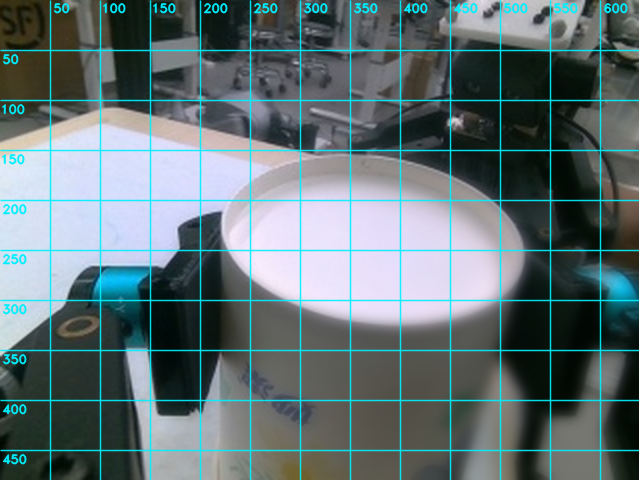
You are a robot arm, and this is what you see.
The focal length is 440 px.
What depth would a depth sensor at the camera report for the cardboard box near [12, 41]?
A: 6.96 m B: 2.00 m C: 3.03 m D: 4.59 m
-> B
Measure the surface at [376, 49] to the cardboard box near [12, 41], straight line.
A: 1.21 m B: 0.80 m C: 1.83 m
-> C
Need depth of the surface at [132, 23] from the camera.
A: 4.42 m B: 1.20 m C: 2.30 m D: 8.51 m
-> B
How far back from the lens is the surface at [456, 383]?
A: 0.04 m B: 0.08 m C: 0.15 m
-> B
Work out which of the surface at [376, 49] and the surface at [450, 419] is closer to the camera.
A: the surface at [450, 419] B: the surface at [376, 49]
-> A
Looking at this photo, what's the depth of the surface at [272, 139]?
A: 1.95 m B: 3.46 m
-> A
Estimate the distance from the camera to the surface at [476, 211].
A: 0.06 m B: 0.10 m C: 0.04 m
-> B
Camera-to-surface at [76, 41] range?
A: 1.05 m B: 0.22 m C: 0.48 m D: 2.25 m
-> D
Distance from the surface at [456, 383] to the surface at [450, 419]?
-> 0.01 m
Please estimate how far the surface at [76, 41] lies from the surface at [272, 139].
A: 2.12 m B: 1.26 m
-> B
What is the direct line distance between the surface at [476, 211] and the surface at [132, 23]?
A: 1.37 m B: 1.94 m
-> A
